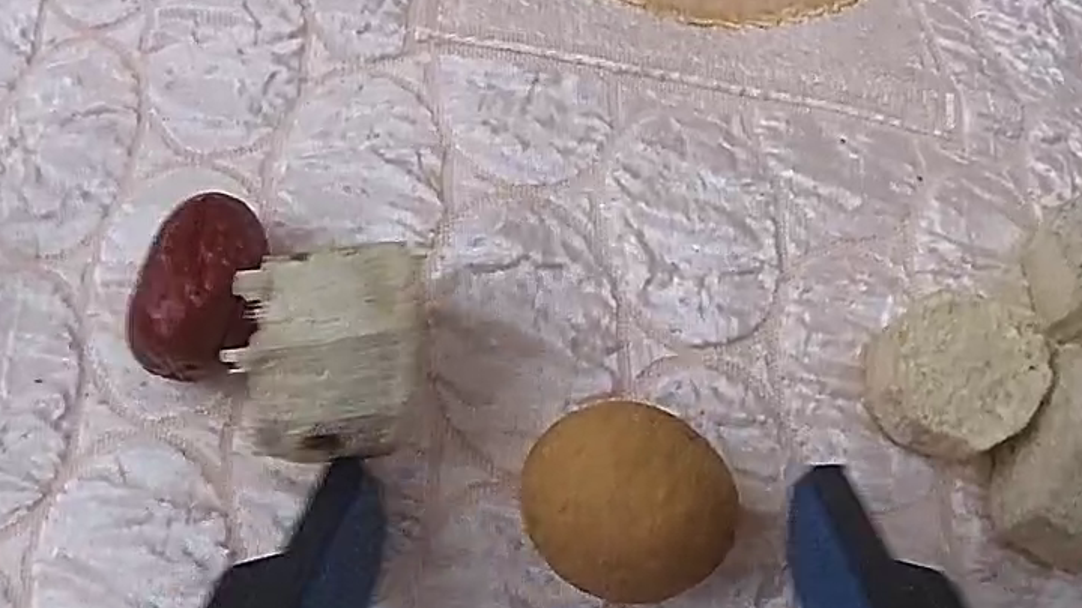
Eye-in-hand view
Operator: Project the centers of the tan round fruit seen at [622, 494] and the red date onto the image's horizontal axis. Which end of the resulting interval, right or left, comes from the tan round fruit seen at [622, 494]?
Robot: right
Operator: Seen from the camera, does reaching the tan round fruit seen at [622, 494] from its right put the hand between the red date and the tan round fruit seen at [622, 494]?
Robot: no
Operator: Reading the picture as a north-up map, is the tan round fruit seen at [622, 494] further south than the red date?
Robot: yes
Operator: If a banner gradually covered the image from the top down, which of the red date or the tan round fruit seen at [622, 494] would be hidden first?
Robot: the red date
